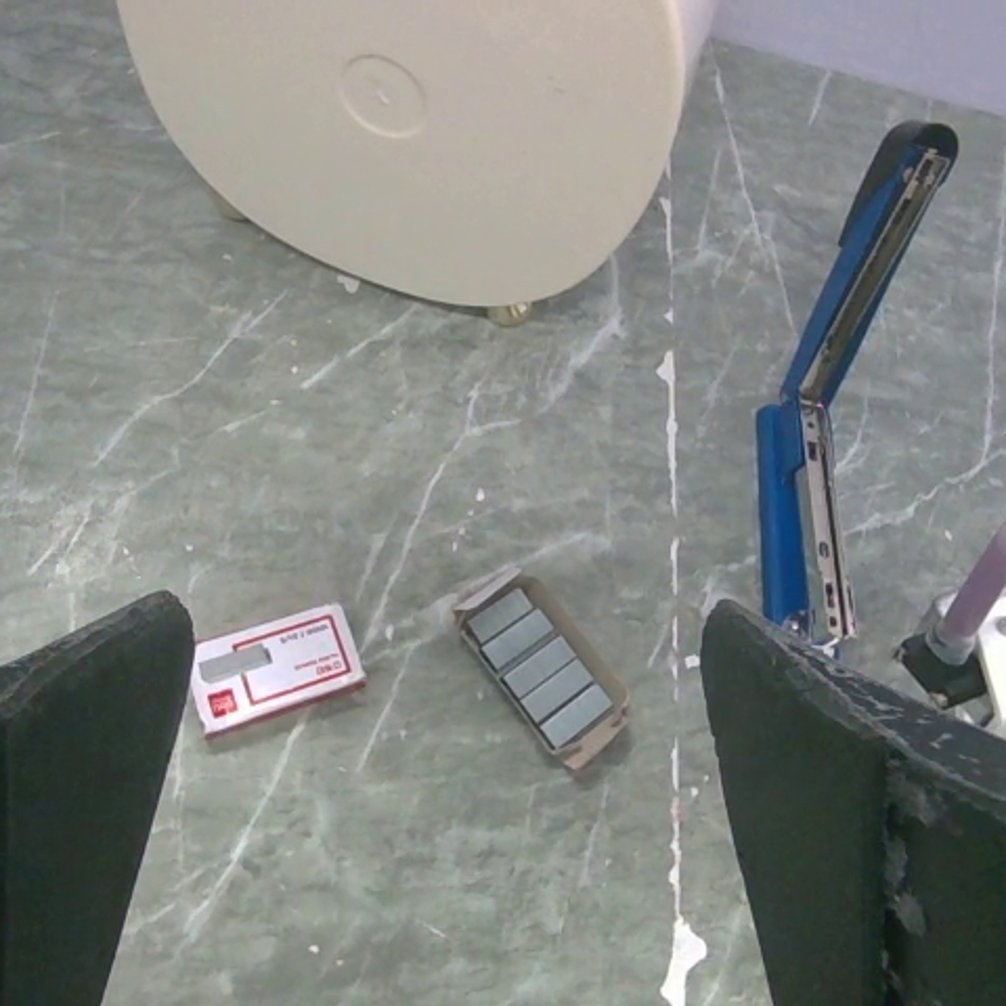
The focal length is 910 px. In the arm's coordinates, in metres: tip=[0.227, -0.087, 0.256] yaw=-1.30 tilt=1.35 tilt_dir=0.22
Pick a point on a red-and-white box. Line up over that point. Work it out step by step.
Red-and-white box: pixel (279, 669)
Going straight down, the gripper lands at: (320, 812)
Gap right in the picture: about -0.022 m
Gap up in the picture: about 0.054 m
Picture right, in the arm's axes = (cos(yaw), sin(yaw)) = (cos(-1.30), sin(-1.30)) = (0.267, -0.964)
Picture up, in the arm's axes = (-sin(yaw), cos(yaw)) = (0.964, 0.267)
Move = gap right * picture right + gap up * picture up = -0.022 * (0.267, -0.964) + 0.054 * (0.964, 0.267) = (0.046, 0.036) m
Goal = tip + move = (0.227, -0.087) + (0.046, 0.036) = (0.273, -0.051) m
Length of the move = sqrt(0.046^2 + 0.036^2) = 0.058 m
Lined up before the move (within 0.02 m)? 0.058 >= 0.02, so no
